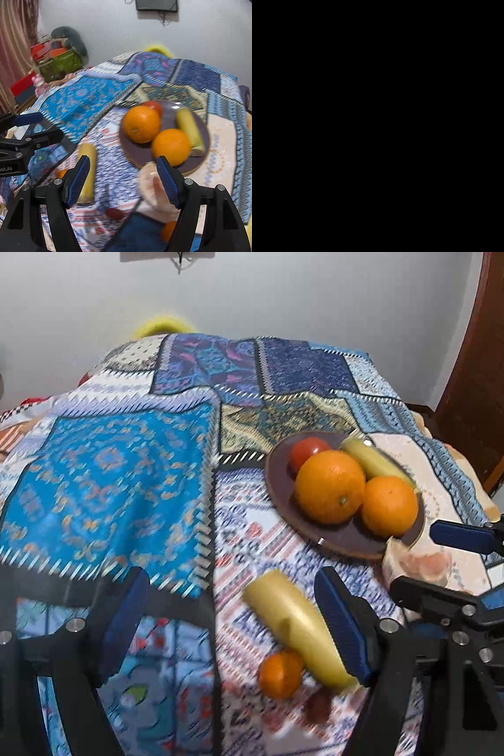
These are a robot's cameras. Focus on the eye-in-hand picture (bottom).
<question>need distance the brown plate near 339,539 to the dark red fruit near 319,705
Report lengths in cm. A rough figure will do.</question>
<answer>15 centimeters</answer>
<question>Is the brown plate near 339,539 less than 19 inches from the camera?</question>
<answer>yep</answer>
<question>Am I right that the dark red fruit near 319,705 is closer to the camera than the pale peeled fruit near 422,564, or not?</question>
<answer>yep</answer>
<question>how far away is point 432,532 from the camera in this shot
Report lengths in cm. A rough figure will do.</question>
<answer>17 centimeters</answer>
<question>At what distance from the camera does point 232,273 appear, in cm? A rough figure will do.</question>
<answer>90 centimeters</answer>
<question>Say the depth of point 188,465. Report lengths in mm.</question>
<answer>286 millimeters</answer>
